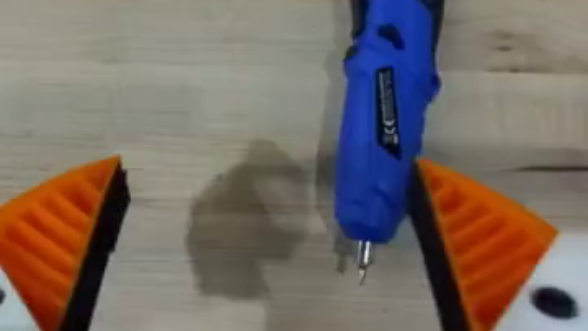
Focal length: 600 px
Measure pixel (443, 141) to the blue screwdriver at (387, 77), straight line. Report lengths in centimetres. Reply in plain English.
Roughly 6.7 cm.
What's the distance from my viewpoint to the blue screwdriver at (387, 77)? Report lengths in centimetres. Reply in plain English.
It's roughly 33.2 cm from the lens.
If I'm looking through this camera, how far away is pixel (250, 216)? Report lengths in centimetres. Reply in plain English.
Estimated at 36.8 cm.
Estimate how far from the lens pixel (142, 318) is. Report lengths in centimetres. Reply in plain English.
Close to 36.4 cm.
